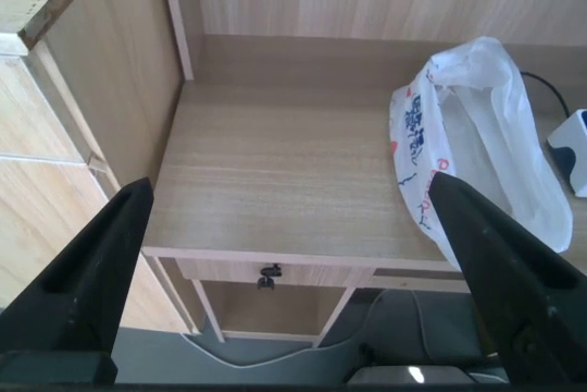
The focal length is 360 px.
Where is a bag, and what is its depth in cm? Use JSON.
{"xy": [463, 131], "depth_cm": 56.2}
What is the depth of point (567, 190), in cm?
50.9
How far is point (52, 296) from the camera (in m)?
0.08
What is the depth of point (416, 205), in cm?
44.4
